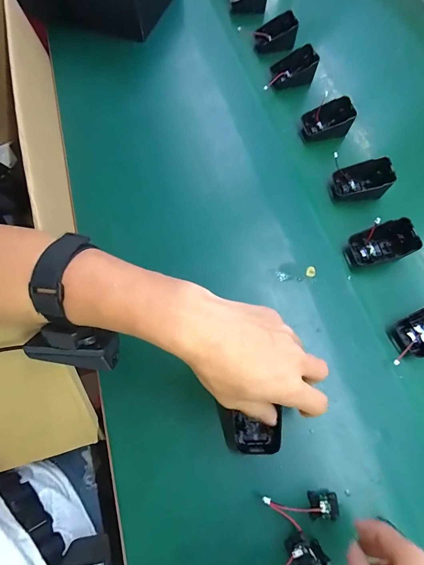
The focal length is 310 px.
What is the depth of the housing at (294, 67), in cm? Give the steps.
Endpoints: (268, 87), (317, 54)
Actual size ≈ 9.2 cm
Size in the image = √((317 - 268)² + (87 - 54)²) = 59 px
Depth = focal length · actual size / size in the image = 310 · 9.2 / 59 = 48.3 cm
